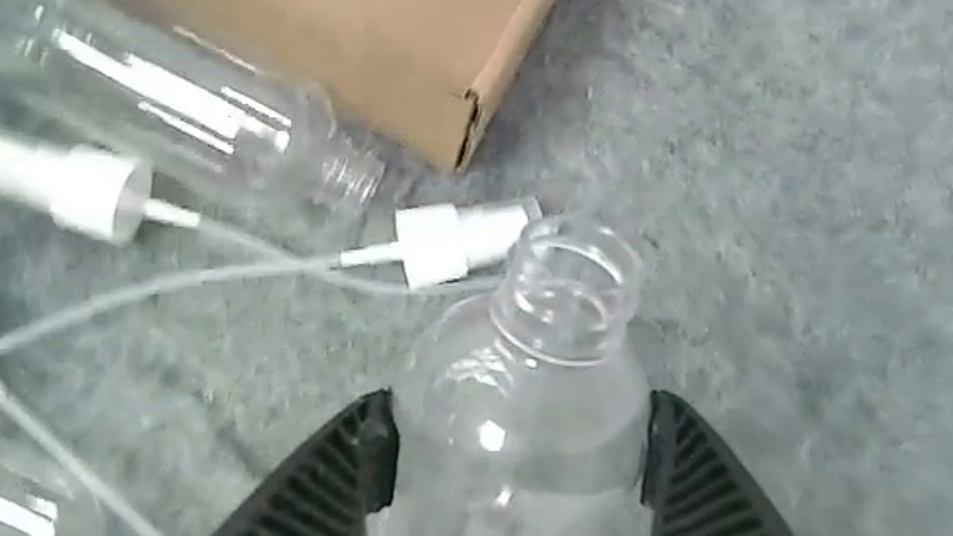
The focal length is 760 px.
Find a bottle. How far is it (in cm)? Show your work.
Location: (147, 91)
Edges: (138, 157), (193, 36)
Span in pixels = √((193 - 138)² + (157 - 36)²) = 133 px
Physical span ≈ 4.2 cm
Distance from the camera = focal length · physical span / span in pixels = 760 · 4.2 / 133 = 24.0 cm
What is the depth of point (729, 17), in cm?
27.7
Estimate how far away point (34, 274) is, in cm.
21.8
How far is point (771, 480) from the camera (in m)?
0.250
